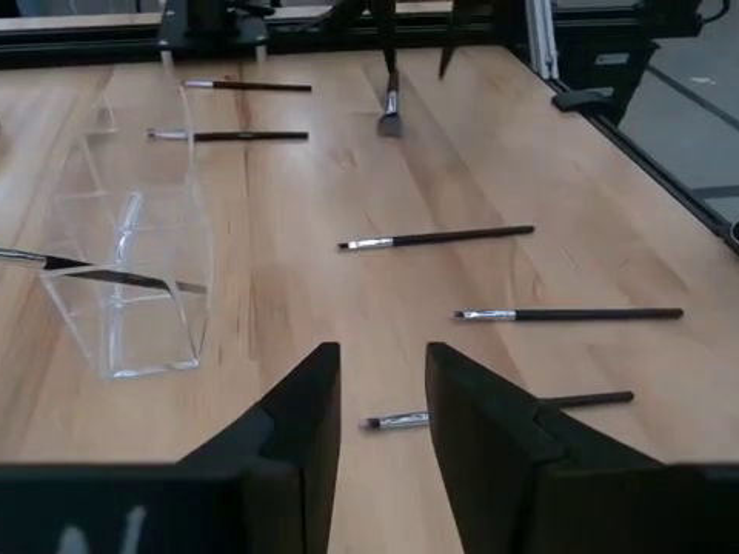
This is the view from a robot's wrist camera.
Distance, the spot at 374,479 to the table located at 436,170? 269 mm.
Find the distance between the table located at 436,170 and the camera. 419 mm.
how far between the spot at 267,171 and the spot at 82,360 207 mm.
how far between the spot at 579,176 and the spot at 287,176 241 mm.
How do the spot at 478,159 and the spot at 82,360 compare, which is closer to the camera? The spot at 82,360.
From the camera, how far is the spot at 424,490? 226 mm.
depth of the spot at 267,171 404 mm.
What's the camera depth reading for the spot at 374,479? 227 mm.
